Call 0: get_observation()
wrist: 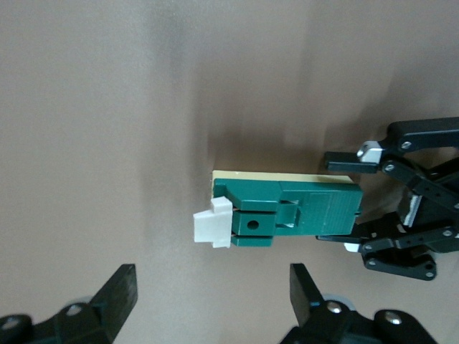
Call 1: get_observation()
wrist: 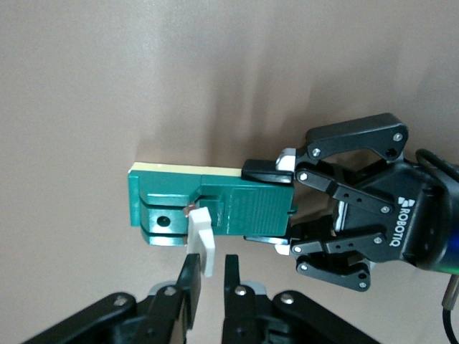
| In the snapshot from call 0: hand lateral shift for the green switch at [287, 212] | Right 0.054 m. |
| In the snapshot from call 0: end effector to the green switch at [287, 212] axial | 0.050 m. |
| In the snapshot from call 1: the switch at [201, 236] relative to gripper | Left 0.006 m, up 0.025 m, back 0.007 m. |
